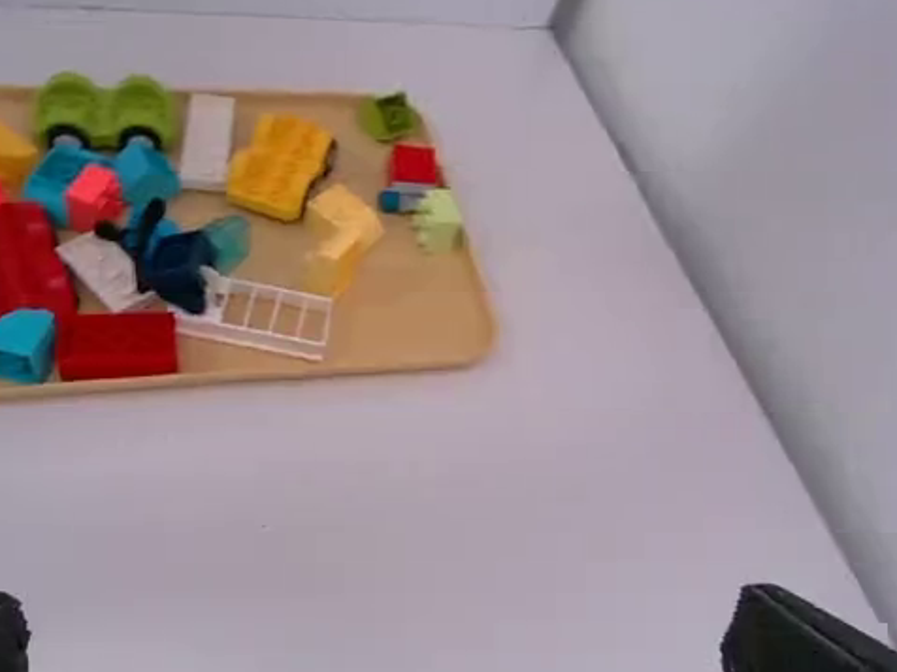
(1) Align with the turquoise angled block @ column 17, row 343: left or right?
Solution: From what I can see, left.
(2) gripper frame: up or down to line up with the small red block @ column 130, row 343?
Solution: You'd move down.
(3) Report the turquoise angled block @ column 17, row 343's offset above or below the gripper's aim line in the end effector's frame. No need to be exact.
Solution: You'd move 9 cm down.
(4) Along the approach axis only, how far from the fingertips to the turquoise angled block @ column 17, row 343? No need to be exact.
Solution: 28 cm.
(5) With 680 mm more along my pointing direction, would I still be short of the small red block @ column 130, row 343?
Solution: no
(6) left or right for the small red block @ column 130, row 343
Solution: I'm going with left.
